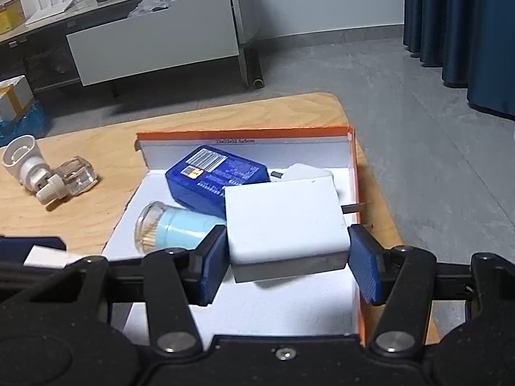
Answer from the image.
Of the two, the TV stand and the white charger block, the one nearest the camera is the white charger block.
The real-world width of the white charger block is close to 41 mm.
